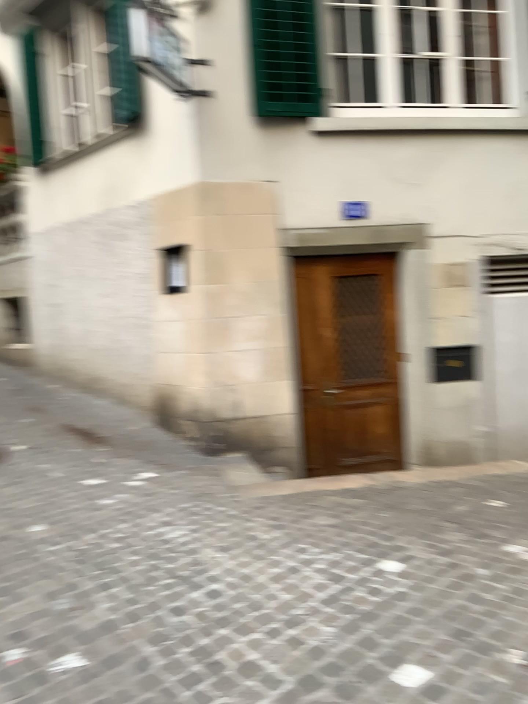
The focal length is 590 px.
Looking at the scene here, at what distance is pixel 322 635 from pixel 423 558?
2.71ft

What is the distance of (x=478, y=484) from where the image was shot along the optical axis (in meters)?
4.07

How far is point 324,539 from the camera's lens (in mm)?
3146

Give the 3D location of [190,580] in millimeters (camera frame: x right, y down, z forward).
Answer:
(-341, 1102, 2744)

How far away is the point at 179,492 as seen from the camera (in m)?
4.03

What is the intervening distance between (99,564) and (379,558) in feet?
4.59

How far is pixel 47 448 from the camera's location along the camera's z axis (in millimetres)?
4973

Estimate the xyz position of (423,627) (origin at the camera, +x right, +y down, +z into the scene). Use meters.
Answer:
(0.62, 1.09, 2.27)

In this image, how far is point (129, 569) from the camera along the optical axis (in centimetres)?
289

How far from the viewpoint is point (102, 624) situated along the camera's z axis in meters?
2.43

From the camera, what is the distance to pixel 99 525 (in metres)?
3.44

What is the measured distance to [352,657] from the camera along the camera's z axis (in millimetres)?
2115

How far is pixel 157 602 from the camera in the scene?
257cm

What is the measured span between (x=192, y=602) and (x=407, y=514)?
1.50 meters

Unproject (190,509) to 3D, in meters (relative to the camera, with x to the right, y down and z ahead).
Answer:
(-0.46, 1.03, 3.69)
